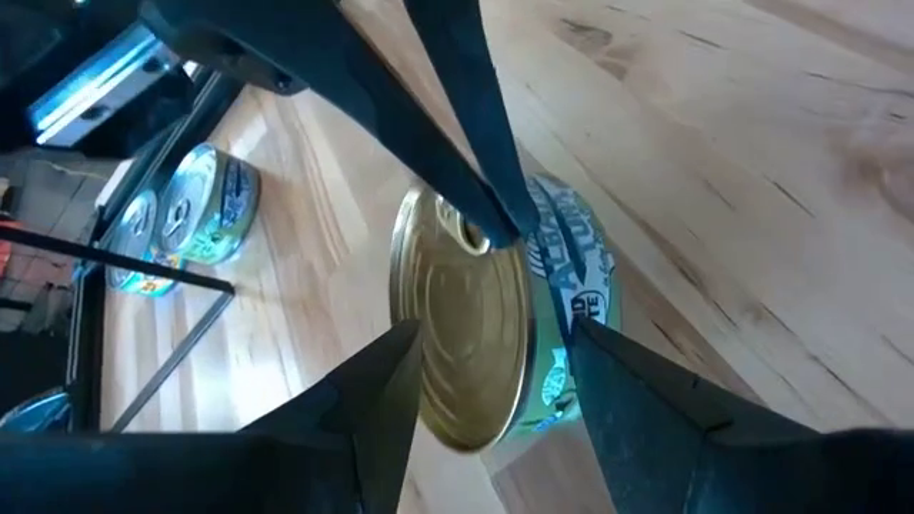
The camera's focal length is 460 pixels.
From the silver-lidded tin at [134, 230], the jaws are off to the right as seen in the photo.
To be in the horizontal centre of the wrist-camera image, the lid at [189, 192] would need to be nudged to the right.
